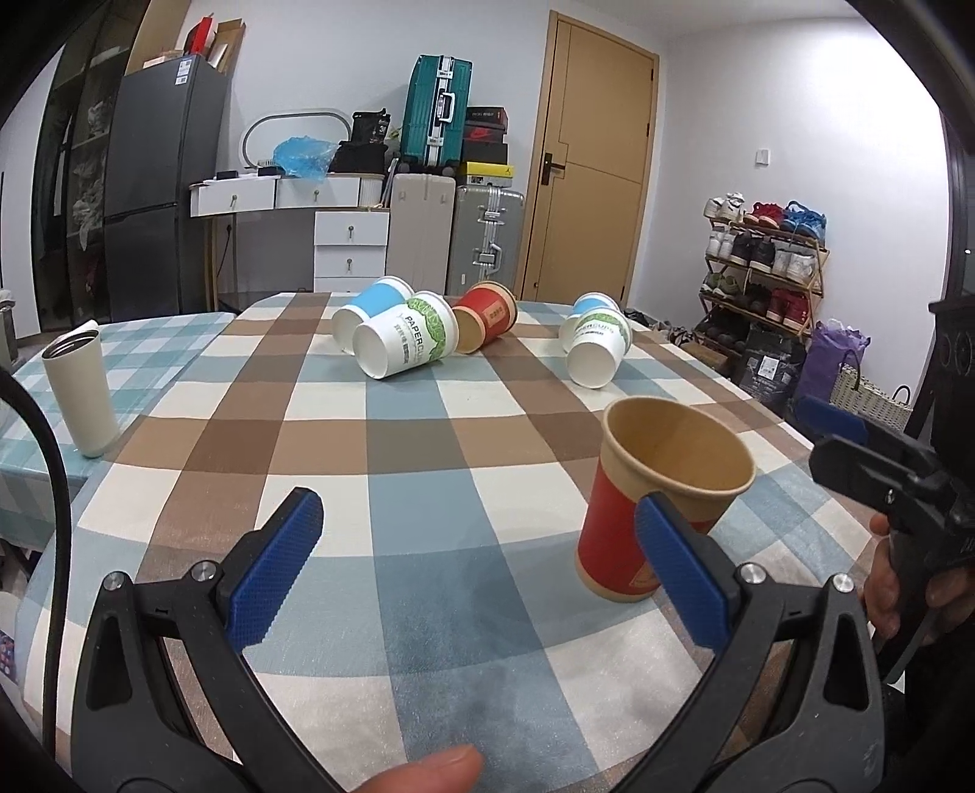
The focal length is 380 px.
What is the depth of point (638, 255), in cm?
281.3
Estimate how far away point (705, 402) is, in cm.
41.0
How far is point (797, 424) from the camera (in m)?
0.857
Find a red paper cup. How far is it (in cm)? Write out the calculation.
Position in the image: (485, 312)
Edge pixels: (466, 293), (494, 338)
Span in the image = sqrt((494 - 466)^2 + (338 - 293)^2) = 53 px
True span: about 6.5 cm
Depth = focal length * true span / span in the image = 380 * 6.5 / 53 = 46.6 cm
